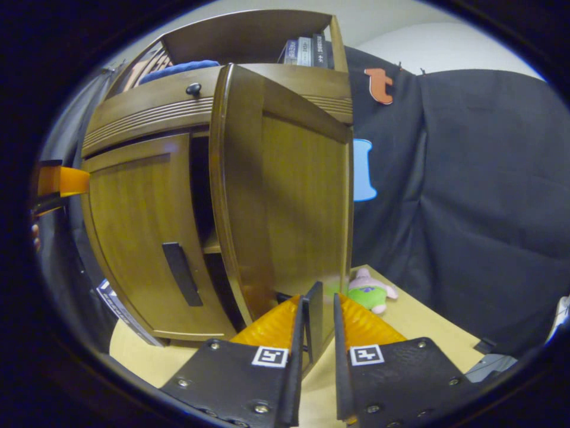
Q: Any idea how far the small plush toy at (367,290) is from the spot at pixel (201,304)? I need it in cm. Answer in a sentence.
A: The distance of the small plush toy at (367,290) from the spot at pixel (201,304) is about 51.2 centimeters.
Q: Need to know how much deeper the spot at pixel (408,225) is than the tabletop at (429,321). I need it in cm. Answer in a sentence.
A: How much farther the spot at pixel (408,225) is than the tabletop at (429,321) from the camera: 58.9 centimeters.
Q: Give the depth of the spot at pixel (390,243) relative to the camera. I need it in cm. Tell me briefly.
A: The spot at pixel (390,243) sits 99.9 centimeters from the camera.
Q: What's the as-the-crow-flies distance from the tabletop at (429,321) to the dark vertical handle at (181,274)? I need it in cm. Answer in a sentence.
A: From the tabletop at (429,321) to the dark vertical handle at (181,274) it is 70.8 centimeters.
